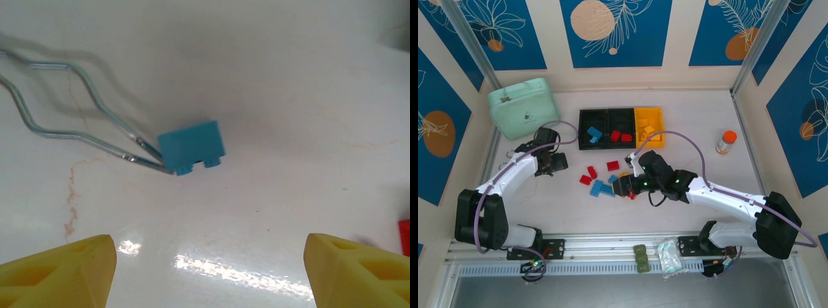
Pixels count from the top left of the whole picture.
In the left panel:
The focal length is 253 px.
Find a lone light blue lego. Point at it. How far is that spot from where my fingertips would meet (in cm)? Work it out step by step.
Where the fingertips would meet: pixel (209, 247), depth ≈ 9.4 cm
Lone light blue lego: pixel (191, 147), depth ≈ 12.8 cm
Forward = object depth - fingertip depth = 12.8 - 9.4 = 3.4 cm
Right of the fingertips ≈ -0.9 cm
Down from the fingertips ≈ -3.8 cm
Straight-line distance = √(forward² + right² + down²) = √(3.4² + (-0.9)² + (-3.8)²) = 5.2 cm
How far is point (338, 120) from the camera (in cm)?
16.0
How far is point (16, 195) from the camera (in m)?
0.161
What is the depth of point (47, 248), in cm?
16.5
